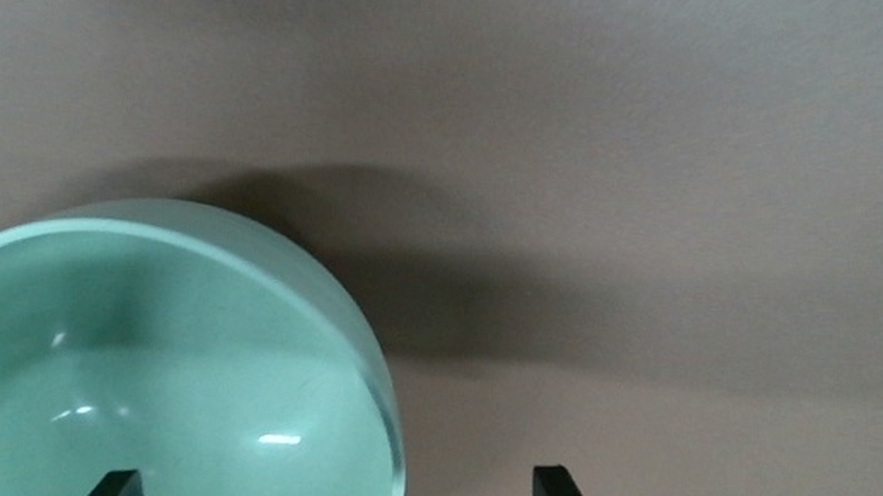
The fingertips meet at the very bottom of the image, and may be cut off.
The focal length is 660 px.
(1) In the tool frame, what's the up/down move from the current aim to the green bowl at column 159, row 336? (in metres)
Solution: 0.019m up
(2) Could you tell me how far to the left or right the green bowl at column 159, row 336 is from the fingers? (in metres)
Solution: 0.064m left
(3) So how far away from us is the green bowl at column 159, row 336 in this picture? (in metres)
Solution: 0.220m
